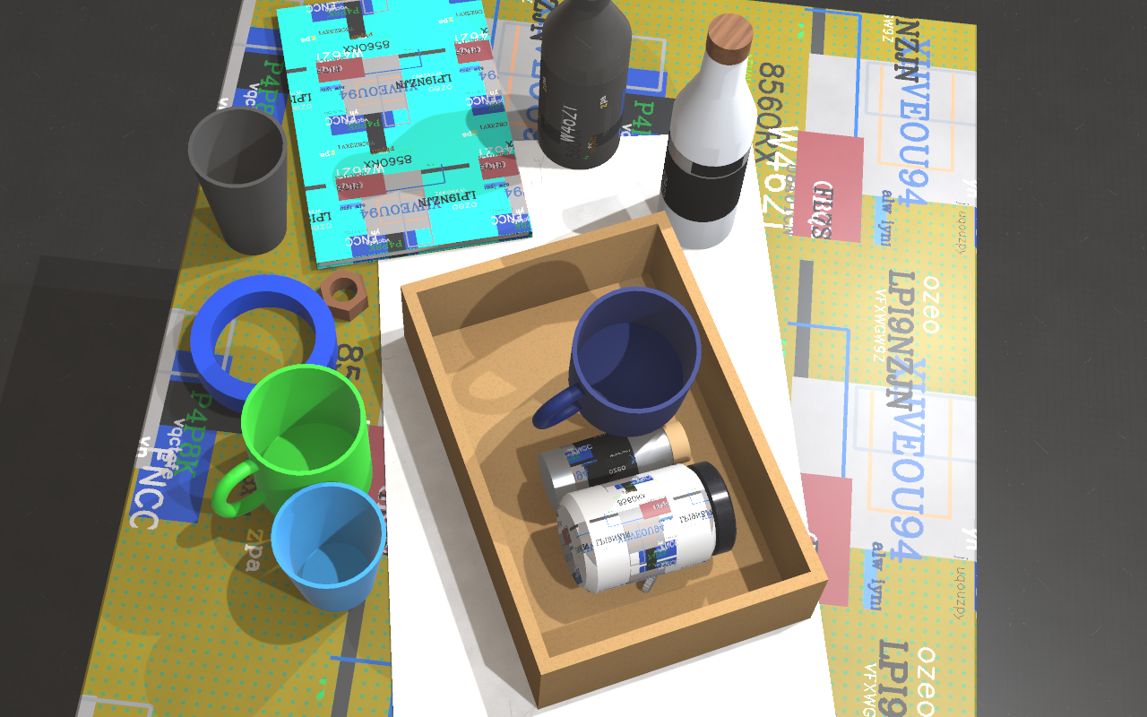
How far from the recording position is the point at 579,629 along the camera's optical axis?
1.268 m

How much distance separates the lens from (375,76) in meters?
1.465

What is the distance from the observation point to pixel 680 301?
1.339m

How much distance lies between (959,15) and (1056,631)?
2.670ft

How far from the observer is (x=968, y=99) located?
1494 mm

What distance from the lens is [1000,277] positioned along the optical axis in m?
2.163

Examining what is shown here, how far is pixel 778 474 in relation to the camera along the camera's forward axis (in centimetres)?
125.0

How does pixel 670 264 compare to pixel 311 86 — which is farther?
pixel 311 86

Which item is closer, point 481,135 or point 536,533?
point 536,533

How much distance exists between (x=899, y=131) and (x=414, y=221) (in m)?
0.395

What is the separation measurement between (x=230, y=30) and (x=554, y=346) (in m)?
1.071

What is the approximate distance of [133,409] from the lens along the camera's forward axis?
80.16 inches

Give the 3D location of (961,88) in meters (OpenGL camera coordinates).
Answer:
(0.314, 0.219, -1.499)

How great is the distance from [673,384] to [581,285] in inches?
5.08

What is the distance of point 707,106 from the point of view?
1.272 meters

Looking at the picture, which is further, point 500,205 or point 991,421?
point 991,421

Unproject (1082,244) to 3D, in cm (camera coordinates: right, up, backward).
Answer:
(60.1, 13.5, -218.9)
